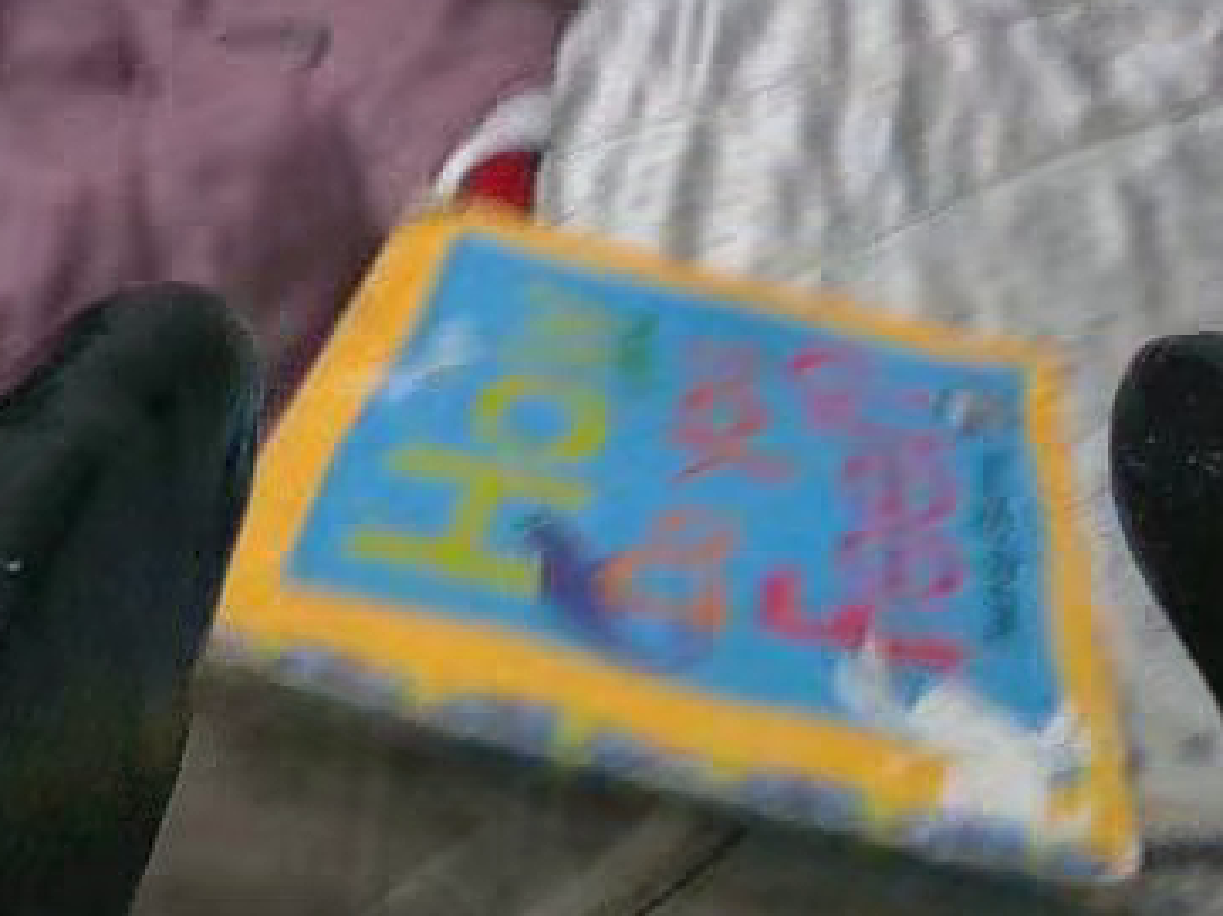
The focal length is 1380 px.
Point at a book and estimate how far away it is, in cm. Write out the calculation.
Position in the image: (707, 518)
Edge pixels: (280, 422), (1095, 631)
Size in pixels = √((1095 - 280)² + (631 - 422)²) = 841 px
Actual size ≈ 18.8 cm
Distance from the camera = focal length × actual size / size in pixels = 1380 × 18.8 / 841 = 30.8 cm
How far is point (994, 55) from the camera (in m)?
0.574
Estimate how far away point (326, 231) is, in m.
0.357
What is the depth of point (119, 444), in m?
0.075
